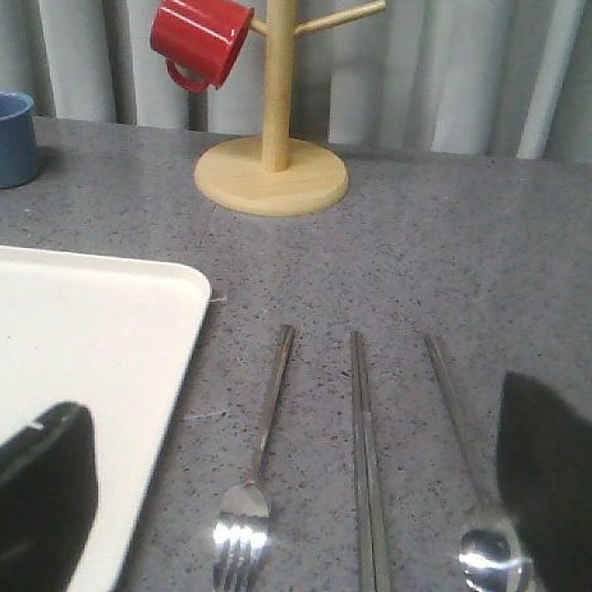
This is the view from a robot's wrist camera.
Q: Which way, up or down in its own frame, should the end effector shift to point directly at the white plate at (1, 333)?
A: You'd move down.
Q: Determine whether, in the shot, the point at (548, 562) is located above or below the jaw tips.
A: The point at (548, 562) appears below the jaw tips in the shot.
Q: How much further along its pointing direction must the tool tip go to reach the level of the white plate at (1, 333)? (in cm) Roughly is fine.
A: The white plate at (1, 333): 27 cm.
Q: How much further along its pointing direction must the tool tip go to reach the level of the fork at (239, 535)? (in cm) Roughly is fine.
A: Approximately 14 cm.
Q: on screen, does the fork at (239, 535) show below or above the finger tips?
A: In the photo, the fork at (239, 535) is below the finger tips.
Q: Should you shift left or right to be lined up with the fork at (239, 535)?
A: Left, I think.
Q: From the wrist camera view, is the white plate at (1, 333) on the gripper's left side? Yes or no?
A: yes
